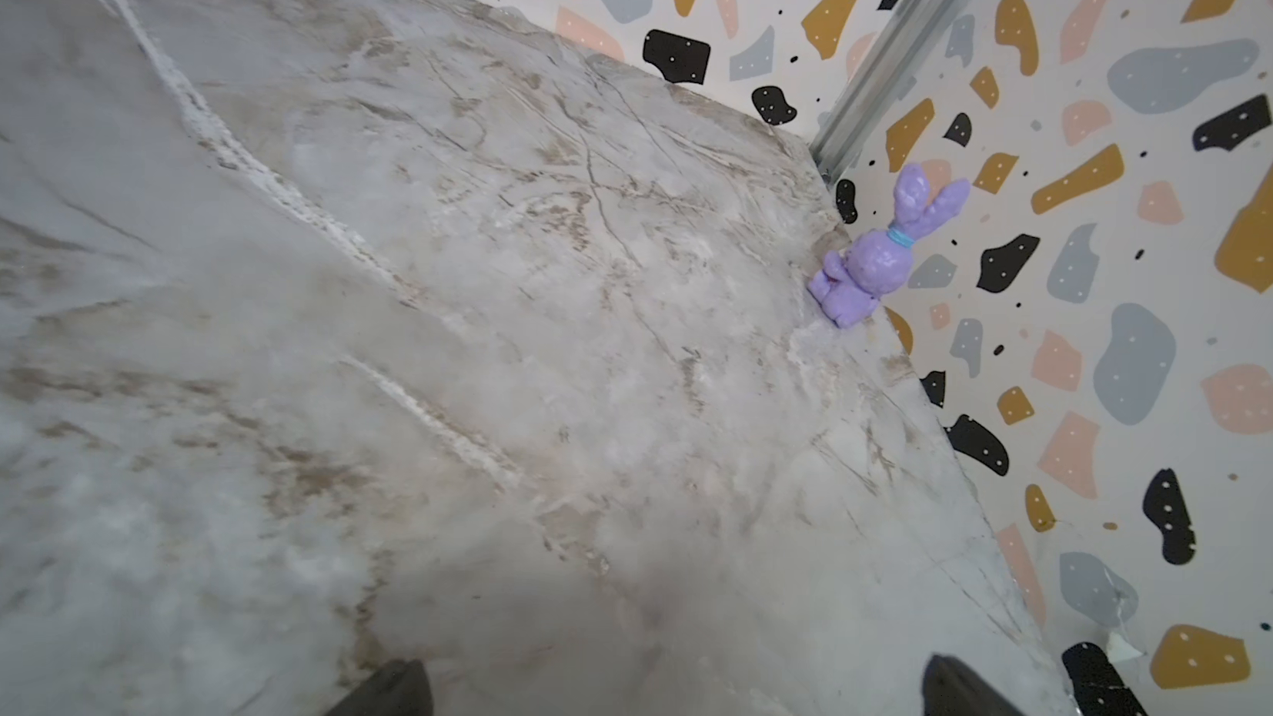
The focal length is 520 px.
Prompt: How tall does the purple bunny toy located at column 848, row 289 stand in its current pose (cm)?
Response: 8.4

